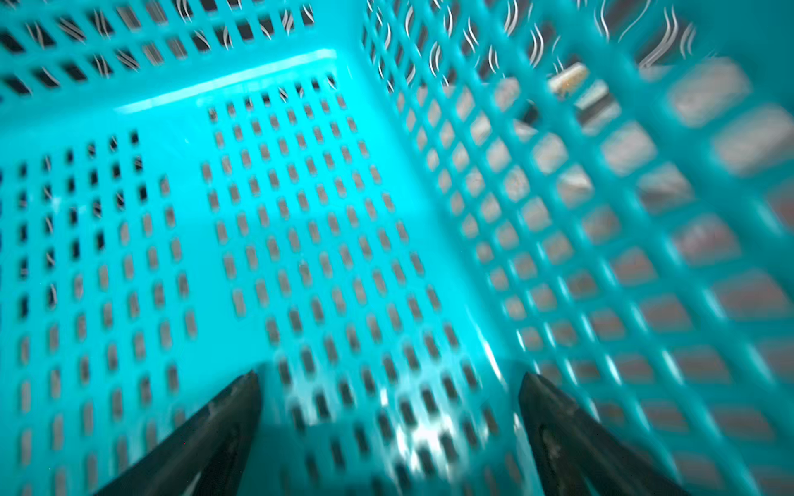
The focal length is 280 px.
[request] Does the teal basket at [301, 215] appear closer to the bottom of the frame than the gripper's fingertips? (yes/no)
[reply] No.
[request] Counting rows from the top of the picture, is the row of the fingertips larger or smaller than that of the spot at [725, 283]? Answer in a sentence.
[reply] The row number is larger for the fingertips.
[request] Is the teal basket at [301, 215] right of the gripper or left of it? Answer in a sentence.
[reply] Relative to my fingers, the teal basket at [301, 215] is on my left.
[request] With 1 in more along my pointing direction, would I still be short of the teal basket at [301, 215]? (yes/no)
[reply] yes
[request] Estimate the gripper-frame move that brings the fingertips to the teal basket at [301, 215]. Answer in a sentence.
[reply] The TCP reaches the teal basket at [301, 215] after a tool-frame translation of 1.7 in left, 1.4 in up and 2.4 in forward.
